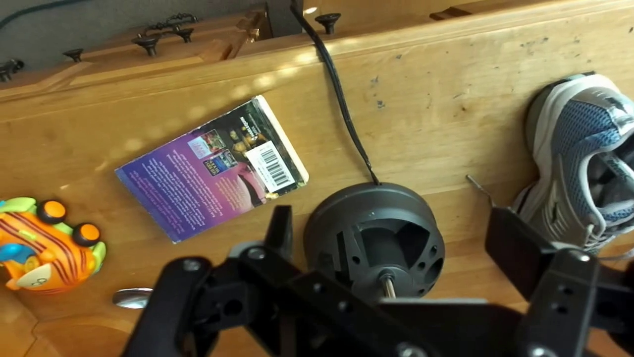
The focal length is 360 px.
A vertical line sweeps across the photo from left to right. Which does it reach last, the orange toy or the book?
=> the book
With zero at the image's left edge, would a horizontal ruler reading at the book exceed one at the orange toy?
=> yes
